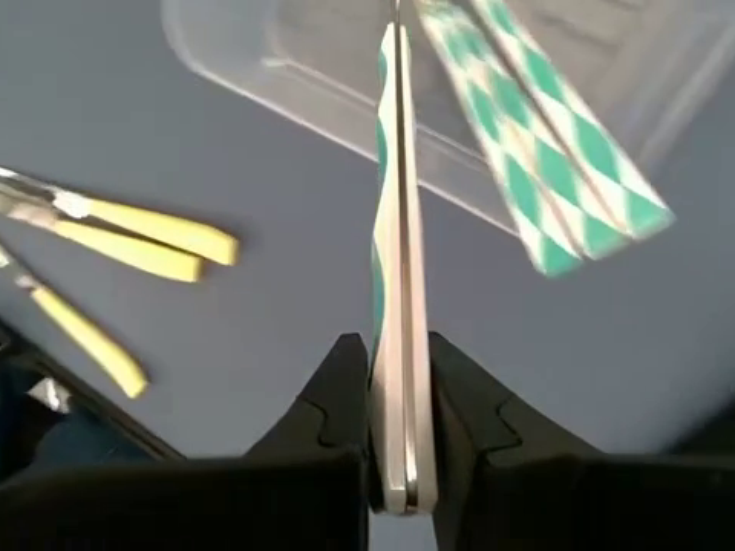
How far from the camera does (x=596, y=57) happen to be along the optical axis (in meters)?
0.239

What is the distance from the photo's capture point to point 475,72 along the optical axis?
0.197 m

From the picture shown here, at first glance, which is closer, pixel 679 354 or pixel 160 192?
pixel 679 354

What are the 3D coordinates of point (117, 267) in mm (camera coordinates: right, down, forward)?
(-183, -6, 358)

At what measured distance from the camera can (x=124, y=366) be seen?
37.2cm

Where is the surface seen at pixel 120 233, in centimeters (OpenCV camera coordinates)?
(-17.1, -2.9, 33.8)

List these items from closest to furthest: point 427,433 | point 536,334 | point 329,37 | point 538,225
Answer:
point 427,433 < point 538,225 < point 329,37 < point 536,334

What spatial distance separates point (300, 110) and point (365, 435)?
0.250 metres

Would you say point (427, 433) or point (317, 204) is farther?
point (317, 204)

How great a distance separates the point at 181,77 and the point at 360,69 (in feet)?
0.364

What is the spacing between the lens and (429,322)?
0.309 metres

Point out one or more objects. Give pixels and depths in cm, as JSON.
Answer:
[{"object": "green-checked utensil", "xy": [388, 291], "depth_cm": 8.9}]

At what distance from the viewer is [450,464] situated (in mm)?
75

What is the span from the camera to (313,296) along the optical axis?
0.324 m

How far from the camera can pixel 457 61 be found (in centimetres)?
20.0

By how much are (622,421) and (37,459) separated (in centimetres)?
72.1

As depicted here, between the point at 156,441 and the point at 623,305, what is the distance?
0.365 m

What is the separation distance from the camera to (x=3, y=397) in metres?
0.660
